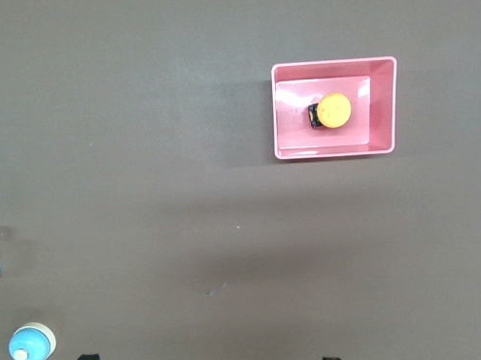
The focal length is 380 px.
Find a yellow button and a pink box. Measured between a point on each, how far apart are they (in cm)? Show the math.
Yellow button: at (335, 107), depth ≈ 43.0 cm
Pink box: at (367, 81), depth ≈ 49.8 cm
Difference in the image plane ≈ 8.4 cm
Depth difference = 49.8 - 43.0 = 6.8 cm
Total distance = √(difference in the image plane² + depth difference²) = √(8.4² + 6.8²) = 10.8 cm
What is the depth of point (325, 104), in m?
0.43
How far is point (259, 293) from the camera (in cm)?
57.5
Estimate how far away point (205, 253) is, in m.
0.56
